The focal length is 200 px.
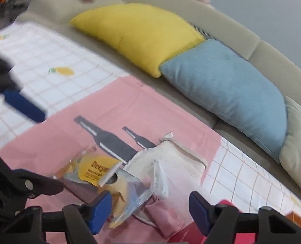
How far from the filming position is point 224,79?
0.54 meters

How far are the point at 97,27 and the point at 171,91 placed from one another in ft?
1.10

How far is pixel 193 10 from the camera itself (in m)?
1.10

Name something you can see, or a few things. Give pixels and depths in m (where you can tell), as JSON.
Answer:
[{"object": "cream cloth bag", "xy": [176, 154], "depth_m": 0.342}, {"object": "clear plastic bag", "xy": [159, 178]}]

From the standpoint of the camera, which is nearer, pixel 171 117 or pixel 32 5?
pixel 171 117

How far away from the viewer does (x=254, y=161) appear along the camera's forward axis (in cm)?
51.4

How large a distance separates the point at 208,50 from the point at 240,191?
47.0 centimetres

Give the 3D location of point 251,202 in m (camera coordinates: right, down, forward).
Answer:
(0.212, 0.163, 0.360)

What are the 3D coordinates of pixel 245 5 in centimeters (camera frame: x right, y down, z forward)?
(60.8, -78.7, 105.7)

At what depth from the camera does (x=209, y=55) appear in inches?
23.92

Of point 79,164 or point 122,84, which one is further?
point 122,84

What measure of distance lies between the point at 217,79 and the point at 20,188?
1.733 ft

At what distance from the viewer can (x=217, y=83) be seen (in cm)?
52.5

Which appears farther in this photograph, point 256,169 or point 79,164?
point 256,169

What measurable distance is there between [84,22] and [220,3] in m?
0.96

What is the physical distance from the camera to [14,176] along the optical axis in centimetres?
9.9

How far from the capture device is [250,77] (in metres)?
0.60

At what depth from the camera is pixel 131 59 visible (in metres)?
0.59
